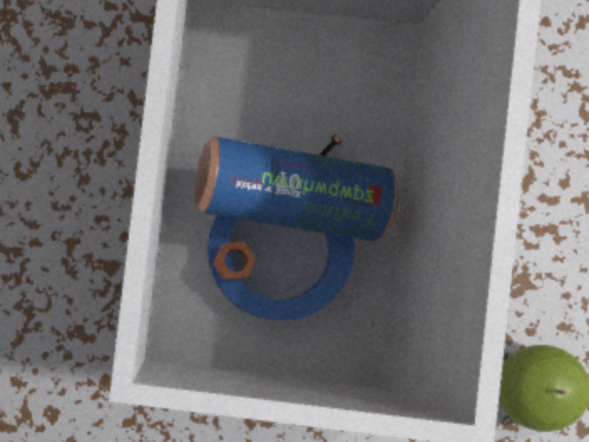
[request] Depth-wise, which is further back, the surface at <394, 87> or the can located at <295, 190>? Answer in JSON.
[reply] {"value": "surface at <394, 87>"}
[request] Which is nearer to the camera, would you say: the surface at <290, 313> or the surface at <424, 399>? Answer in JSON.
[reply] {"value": "surface at <424, 399>"}
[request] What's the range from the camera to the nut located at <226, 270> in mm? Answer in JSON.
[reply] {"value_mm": 658}
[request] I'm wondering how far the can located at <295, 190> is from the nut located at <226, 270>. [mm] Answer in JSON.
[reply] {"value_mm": 82}
